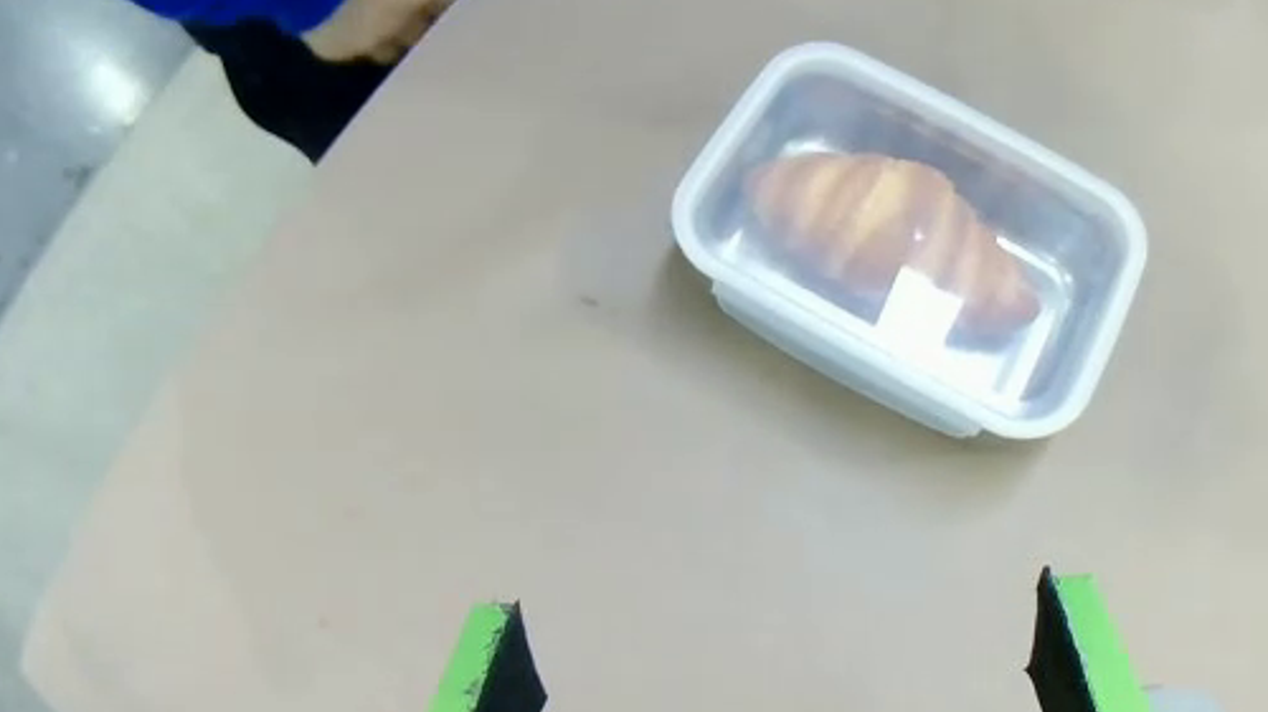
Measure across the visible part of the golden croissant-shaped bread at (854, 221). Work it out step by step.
Actual span ≈ 13.4 cm
Edge pixels: (747, 191), (1025, 271)
Span in pixels = √((1025 − 747)² + (271 − 191)²) = 289 px
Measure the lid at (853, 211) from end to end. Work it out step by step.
Actual span ≈ 19.5 cm
Edge pixels: (713, 138), (1108, 344)
Span in pixels = √((1108 − 713)² + (344 − 138)²) = 445 px
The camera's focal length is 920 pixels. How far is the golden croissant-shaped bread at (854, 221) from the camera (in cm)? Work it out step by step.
Depth = focal length × actual span / span in pixels = 920 × 13.4 / 289 = 42.7 cm
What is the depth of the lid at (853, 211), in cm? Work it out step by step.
Depth = focal length × actual span / span in pixels = 920 × 19.5 / 445 = 40.3 cm
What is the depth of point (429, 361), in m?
0.407
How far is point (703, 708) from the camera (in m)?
0.362
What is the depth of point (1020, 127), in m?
0.477
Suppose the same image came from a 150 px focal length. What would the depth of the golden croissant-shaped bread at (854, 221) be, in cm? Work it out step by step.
Depth = focal length × actual span / span in pixels = 150 × 13.4 / 289 = 7.0 cm
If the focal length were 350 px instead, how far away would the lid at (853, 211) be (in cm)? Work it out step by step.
Depth = focal length × actual span / span in pixels = 350 × 19.5 / 445 = 15.3 cm
